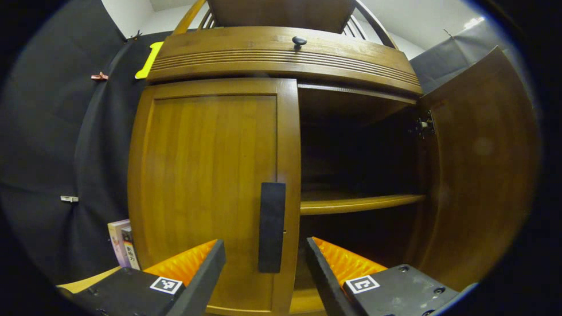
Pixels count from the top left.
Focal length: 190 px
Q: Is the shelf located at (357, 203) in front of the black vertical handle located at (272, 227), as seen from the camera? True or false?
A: false
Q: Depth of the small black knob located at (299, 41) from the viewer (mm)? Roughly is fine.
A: about 262 millimetres
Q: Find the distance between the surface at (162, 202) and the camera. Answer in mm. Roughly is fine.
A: about 233 millimetres
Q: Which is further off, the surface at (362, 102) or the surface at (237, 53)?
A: the surface at (362, 102)
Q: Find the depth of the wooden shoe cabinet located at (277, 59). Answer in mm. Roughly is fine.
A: about 272 millimetres
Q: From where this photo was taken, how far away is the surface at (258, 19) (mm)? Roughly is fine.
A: about 567 millimetres
